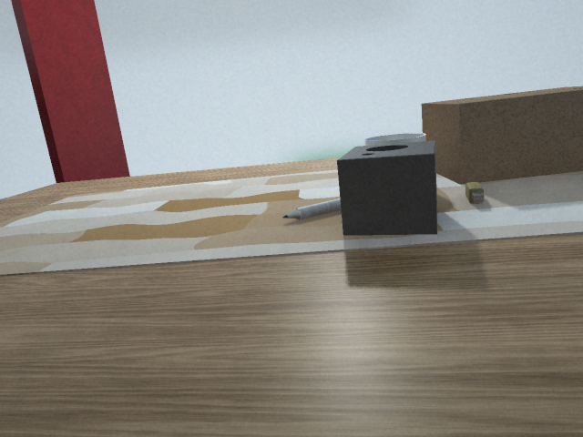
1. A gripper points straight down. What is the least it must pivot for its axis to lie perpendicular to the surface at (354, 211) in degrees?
90 deg
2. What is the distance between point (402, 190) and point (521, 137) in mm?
204 mm
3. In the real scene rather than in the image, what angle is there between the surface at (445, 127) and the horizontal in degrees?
90 deg
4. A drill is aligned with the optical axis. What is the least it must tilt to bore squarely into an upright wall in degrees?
15 deg
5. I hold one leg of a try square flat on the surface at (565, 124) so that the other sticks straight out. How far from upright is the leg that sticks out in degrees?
90 deg
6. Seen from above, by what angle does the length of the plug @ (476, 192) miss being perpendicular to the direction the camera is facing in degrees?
76 deg
